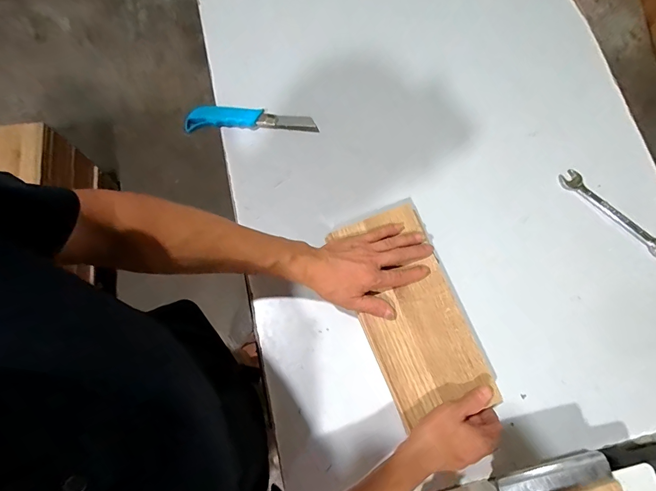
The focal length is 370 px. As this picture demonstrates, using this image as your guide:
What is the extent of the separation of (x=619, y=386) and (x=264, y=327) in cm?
52.9

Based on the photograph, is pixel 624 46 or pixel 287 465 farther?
pixel 624 46

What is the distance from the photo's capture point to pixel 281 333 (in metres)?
0.564

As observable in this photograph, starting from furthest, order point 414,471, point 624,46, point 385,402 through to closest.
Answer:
1. point 624,46
2. point 385,402
3. point 414,471

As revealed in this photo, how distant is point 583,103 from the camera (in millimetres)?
657

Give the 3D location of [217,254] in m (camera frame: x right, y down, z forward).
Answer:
(-0.125, 0.013, 0.432)

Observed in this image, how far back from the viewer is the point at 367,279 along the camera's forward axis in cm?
48.3

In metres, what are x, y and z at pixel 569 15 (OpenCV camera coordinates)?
(0.447, -0.421, 0.710)

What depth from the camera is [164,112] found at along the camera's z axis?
5.314 feet

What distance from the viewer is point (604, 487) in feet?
1.262

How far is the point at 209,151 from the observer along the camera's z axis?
5.243 ft

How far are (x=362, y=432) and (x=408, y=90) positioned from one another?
0.542 m

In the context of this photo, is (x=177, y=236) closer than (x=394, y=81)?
Yes

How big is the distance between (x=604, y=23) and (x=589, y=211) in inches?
76.05

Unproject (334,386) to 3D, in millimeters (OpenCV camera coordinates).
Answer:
(8, 209, 533)

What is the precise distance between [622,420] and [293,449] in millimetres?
468

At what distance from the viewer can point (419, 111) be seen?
641 millimetres

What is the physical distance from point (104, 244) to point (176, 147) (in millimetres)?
1375

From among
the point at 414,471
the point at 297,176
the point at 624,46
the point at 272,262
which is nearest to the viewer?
the point at 414,471

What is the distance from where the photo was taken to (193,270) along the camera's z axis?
44.6 cm

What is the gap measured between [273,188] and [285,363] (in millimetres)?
281

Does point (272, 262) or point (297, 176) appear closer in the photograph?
point (272, 262)

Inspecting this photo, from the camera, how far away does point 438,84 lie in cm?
64.9
